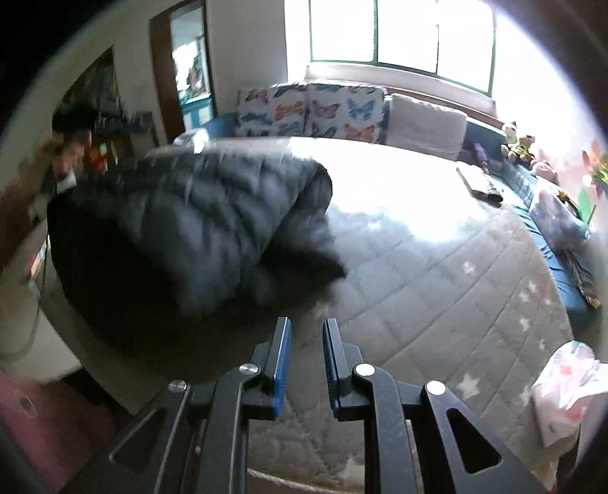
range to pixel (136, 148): 176.4 cm.
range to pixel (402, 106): 107.2 cm.
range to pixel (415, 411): 5.6 cm.
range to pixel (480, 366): 15.1 cm.
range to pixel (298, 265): 20.5 cm.
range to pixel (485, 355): 15.7 cm.
